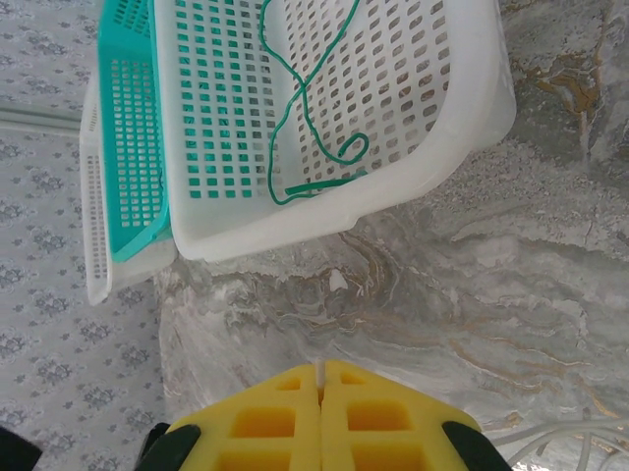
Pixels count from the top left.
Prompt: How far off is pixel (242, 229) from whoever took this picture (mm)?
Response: About 209 millimetres.

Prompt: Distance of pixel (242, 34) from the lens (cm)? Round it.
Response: About 34 centimetres.

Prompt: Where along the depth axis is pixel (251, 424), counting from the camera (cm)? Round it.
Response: About 7 centimetres from the camera.

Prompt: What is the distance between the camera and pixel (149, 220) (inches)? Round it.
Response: Approximately 21 inches.

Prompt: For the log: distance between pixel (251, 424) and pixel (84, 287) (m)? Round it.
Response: 0.77 metres or so.

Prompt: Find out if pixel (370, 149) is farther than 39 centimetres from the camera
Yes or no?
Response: No.

